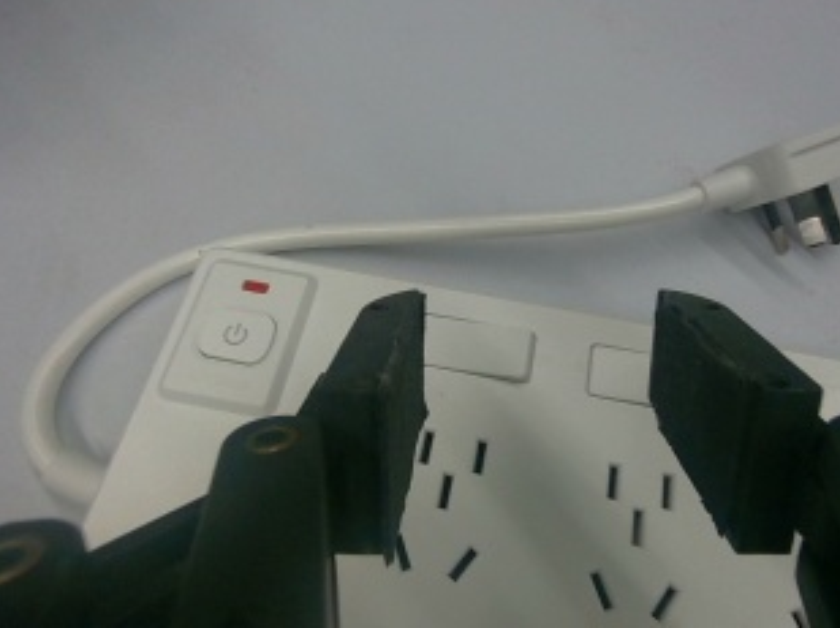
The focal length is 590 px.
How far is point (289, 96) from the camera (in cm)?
21.3
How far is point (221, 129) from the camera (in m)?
0.206
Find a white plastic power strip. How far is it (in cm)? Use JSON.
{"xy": [561, 536], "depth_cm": 13.2}
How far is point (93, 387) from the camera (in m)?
0.164
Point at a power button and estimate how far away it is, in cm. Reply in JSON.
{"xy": [235, 338], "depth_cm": 14.5}
